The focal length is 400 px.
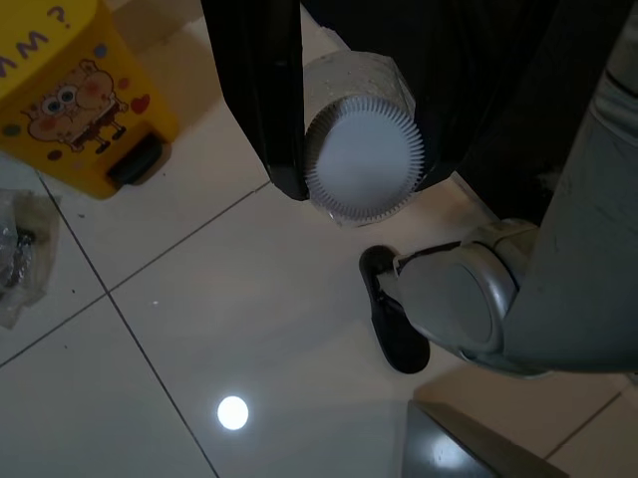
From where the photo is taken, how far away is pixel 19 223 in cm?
61.2

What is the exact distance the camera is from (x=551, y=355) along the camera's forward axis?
7.60 inches

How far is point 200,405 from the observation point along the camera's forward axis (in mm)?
566

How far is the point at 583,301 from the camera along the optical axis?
0.160 meters

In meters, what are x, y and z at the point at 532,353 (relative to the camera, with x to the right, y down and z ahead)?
(0.113, 0.057, 0.207)

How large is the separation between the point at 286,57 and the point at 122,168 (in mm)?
599

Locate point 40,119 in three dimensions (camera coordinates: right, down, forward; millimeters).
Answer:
(-297, -135, 415)

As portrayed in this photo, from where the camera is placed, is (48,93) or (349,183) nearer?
(349,183)

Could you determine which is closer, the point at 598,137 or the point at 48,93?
the point at 598,137

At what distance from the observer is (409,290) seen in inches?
13.85

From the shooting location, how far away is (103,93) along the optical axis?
0.457 meters

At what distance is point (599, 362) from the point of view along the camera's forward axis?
6.74 inches

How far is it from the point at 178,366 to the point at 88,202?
0.971 feet

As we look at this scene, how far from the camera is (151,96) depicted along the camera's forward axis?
528 millimetres

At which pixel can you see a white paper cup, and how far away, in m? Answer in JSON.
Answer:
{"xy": [363, 158], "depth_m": 0.091}

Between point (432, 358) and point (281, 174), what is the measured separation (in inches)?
20.94

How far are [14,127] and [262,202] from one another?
1.032 ft

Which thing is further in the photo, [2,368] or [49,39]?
[2,368]
